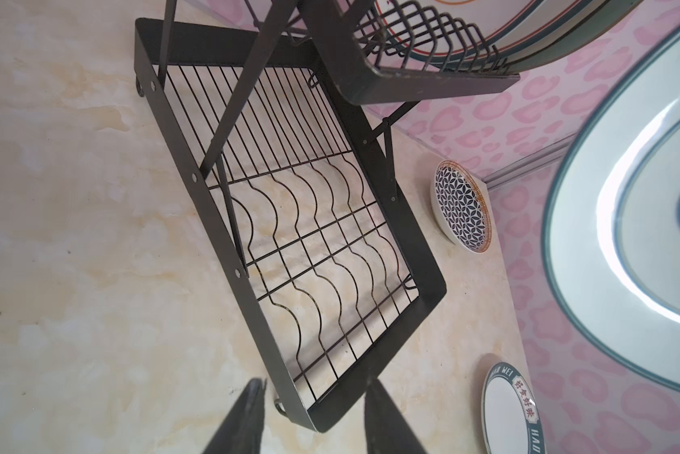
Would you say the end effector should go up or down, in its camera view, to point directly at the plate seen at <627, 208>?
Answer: For the fingers to point right at the plate seen at <627, 208>, the wrist-cam view says move up.
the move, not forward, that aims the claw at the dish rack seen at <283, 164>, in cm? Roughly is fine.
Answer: To face the dish rack seen at <283, 164> head-on, the hand should translate 4 cm left and 0 cm up.
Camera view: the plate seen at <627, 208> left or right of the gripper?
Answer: The lateral correction needed for the plate seen at <627, 208> is to the right.
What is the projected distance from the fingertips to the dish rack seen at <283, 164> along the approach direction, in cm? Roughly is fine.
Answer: The approach depth from the fingertips to the dish rack seen at <283, 164> is about 32 cm.
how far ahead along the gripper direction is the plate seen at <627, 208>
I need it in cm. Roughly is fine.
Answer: The forward offset of the plate seen at <627, 208> from the gripper's fingertips along the gripper's axis is 7 cm.
